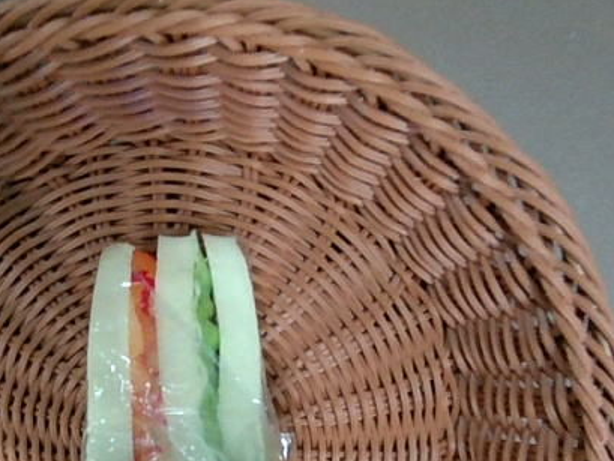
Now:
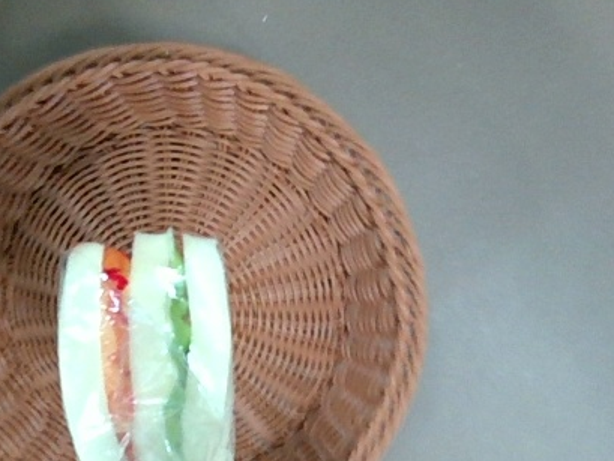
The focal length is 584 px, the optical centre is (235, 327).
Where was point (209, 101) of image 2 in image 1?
[234, 92]
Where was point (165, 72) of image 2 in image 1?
[157, 38]
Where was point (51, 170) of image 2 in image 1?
out of view
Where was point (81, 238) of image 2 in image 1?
[17, 329]
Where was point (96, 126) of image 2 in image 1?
[35, 144]
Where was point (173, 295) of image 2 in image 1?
moved
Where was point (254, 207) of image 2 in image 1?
[308, 272]
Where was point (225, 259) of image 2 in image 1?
[261, 356]
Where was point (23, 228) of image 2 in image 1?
out of view
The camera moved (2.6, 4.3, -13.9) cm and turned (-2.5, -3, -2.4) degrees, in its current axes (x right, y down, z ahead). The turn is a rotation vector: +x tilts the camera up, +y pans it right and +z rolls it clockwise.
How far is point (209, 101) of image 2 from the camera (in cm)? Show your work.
Match in image 1: (234, 92)
Lens distortion: small
With the camera's turn undone = (234, 92) rotated by (2.5, 3, 2.4) degrees = (275, 62)
Parallax in x = 275 − 209 = 66 px
Pixels from centre = 275 − 235 = 40 px
Depth = (focal length × move right − pixels from centre × move ahead) ÷ parallax = (584 × 2.6 − 40 × (-13.9)) ÷ 66 = (1518.4 − (-556)) ÷ 66 = 2074.4 ÷ 66 = 31.4 cm
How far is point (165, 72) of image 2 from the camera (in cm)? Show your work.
Match in image 1: (157, 38)
Lens distortion: small
With the camera's turn undone = (157, 38) rotated by (2.5, 3, 2.4) degrees = (199, 5)
Parallax in y = 5 − 72 = -67 px
Pixels from centre = 5 − 327 = -322 px
Depth = (focal length × move down − pixels from centre × move ahead) ÷ parallax = (584 × 4.3 − (-322) × (-13.9)) ÷ (-67) = (2511.2 − 4475.8) ÷ (-67) = -1964.6 ÷ (-67) = 29.3 cm
